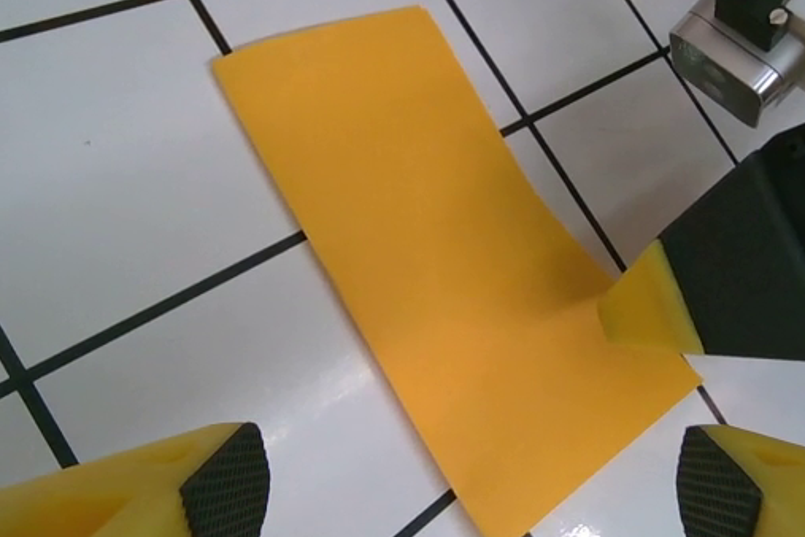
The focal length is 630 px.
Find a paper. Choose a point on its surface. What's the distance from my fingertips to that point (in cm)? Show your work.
Where the fingertips would meet: pixel (473, 453), depth: about 9.4 cm
Paper: pixel (469, 291), depth: about 23.3 cm
Forward = object depth - fingertip depth = 23.3 - 9.4 = 13.9 cm
Right of the fingertips: about 0.1 cm
Down from the fingertips: about -0.9 cm
Total distance = sqrt(forward^2 + right^2 + down^2) = sqrt(13.9^2 + 0.1^2 + (-0.9)^2) = 13.9 cm
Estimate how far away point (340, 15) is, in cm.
24.9
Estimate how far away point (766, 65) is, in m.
0.203
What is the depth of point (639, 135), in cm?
29.5
